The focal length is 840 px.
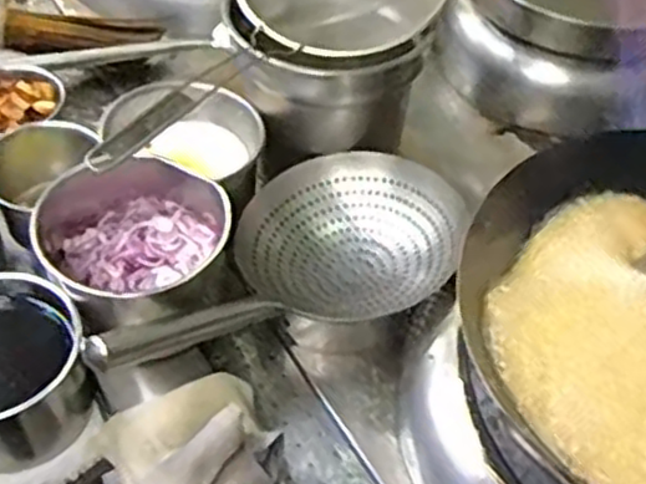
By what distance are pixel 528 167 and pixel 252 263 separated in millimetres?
317

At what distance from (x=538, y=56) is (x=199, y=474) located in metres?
0.73

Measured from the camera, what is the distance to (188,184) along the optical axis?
0.88m

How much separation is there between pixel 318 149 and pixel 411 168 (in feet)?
0.36

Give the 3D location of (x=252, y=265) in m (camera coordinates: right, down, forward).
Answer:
(-0.077, 0.026, 0.913)

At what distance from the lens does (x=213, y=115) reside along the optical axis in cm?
98.5

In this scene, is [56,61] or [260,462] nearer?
[260,462]

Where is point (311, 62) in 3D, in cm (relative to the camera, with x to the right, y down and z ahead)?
(-1.1, -18.7, 89.0)

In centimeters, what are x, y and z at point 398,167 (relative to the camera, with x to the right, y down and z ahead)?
(8.4, -8.2, 93.2)

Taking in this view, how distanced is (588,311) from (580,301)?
0.039 ft

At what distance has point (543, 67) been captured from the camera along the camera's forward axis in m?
1.11

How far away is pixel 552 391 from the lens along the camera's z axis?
65.7 centimetres

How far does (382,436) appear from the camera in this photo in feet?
2.69

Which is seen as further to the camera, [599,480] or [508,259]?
[508,259]

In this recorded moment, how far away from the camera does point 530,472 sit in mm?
687

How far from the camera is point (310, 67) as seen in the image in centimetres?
89.0

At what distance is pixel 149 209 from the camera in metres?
0.87

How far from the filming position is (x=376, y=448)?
32.00 inches

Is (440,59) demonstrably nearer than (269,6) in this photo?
No

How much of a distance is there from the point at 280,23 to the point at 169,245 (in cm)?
27.9

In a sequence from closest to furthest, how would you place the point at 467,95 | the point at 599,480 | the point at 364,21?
the point at 599,480
the point at 364,21
the point at 467,95

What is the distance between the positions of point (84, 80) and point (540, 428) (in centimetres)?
79.8

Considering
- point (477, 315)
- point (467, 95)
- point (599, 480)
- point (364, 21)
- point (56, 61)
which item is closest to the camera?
point (599, 480)
